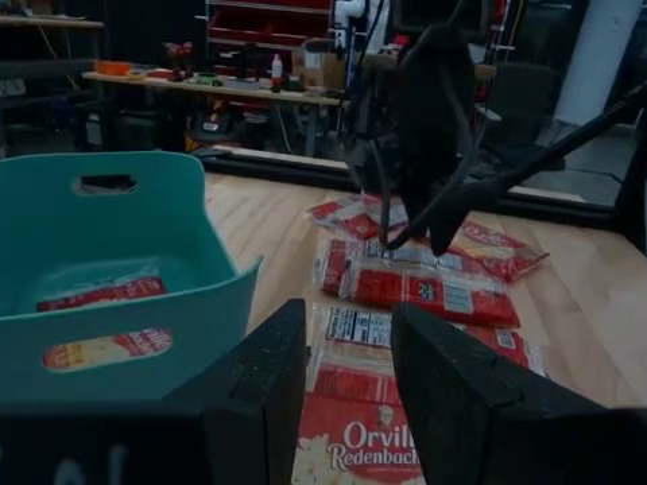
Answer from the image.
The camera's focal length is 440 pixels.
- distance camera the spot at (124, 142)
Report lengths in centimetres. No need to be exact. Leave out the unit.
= 309
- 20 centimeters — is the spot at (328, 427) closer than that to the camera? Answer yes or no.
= no
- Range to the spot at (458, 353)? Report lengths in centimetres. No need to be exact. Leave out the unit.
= 8
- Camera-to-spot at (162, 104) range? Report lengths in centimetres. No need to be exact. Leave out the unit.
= 322
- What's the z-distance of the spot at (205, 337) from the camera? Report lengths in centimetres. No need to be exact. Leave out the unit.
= 26
